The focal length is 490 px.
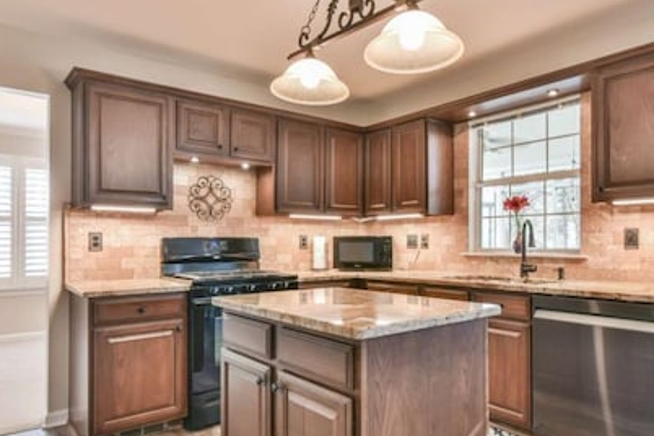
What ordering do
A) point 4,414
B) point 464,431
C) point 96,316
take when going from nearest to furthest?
point 464,431
point 96,316
point 4,414

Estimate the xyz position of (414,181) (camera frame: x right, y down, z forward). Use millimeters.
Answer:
(749, -307, 4161)

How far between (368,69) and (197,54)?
1.33 m

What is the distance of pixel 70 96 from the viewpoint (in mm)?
3496

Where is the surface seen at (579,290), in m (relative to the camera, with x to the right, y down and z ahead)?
(1.37, 0.39, 2.56)

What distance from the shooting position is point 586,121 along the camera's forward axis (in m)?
3.32

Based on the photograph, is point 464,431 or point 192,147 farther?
point 192,147

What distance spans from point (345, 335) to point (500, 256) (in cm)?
268

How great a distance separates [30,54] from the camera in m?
3.38

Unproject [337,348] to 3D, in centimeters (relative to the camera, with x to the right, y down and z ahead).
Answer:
(4, 42, 154)

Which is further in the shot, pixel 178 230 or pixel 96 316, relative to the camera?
pixel 178 230

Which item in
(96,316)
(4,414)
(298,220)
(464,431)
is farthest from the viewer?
(298,220)

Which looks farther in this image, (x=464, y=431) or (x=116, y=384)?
(x=116, y=384)

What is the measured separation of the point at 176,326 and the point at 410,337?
6.68ft

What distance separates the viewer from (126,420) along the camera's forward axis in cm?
300

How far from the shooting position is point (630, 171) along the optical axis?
2714 mm

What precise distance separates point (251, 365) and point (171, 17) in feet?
7.47

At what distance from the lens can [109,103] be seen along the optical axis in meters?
3.39

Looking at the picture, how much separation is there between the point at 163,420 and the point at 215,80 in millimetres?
2623

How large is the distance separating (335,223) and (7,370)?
3.34 metres

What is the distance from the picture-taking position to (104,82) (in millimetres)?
3363

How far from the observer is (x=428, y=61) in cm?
212

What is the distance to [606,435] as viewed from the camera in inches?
96.2
